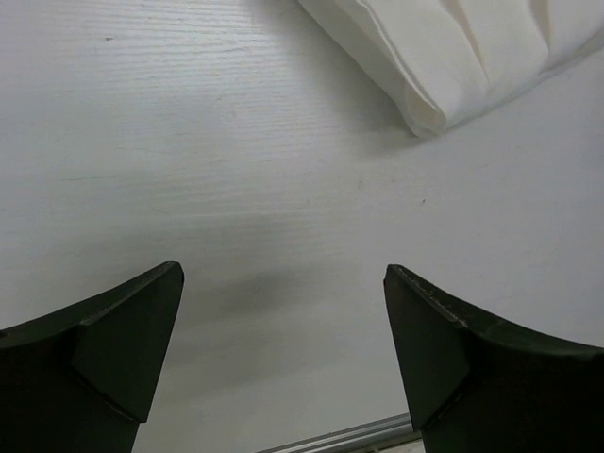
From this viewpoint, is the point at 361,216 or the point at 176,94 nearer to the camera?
the point at 176,94

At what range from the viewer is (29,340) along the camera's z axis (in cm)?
7.2

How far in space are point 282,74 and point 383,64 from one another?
0.201 ft

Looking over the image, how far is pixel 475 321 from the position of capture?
0.282 ft

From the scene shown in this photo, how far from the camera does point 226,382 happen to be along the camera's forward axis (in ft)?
0.862

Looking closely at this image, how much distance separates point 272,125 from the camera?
0.227 m

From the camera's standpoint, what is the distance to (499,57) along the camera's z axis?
19.3cm

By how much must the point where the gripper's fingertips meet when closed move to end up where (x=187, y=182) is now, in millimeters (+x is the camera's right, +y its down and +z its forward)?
(-59, -45, 72)

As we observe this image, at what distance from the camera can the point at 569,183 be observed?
300mm

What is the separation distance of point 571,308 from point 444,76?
281mm

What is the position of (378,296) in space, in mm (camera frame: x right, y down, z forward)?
(63, 50, 278)

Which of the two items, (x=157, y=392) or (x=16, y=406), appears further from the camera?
(x=157, y=392)

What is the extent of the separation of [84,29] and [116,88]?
31mm

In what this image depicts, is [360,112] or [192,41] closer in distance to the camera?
[192,41]

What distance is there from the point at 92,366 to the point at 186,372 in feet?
0.594

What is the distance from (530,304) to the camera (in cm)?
32.3

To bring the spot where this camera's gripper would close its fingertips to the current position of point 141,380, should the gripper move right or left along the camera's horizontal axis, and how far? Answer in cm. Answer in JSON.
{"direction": "left", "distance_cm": 4.2}

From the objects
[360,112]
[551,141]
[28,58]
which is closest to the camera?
[28,58]

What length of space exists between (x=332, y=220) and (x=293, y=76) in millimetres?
95

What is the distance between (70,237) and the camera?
0.212m

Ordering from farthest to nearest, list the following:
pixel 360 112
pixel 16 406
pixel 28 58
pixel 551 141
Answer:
pixel 551 141 → pixel 360 112 → pixel 28 58 → pixel 16 406

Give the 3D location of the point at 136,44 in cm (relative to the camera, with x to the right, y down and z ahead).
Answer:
(-8.5, -10.0, 19.7)

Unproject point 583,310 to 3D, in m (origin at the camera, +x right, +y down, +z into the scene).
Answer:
(0.271, 0.076, 0.344)

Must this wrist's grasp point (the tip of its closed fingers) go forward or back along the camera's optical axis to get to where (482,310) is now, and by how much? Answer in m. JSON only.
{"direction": "back", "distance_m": 0.058}

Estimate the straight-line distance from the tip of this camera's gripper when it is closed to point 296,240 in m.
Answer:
0.101

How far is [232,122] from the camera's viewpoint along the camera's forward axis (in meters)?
0.220

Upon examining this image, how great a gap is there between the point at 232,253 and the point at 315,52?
134 mm
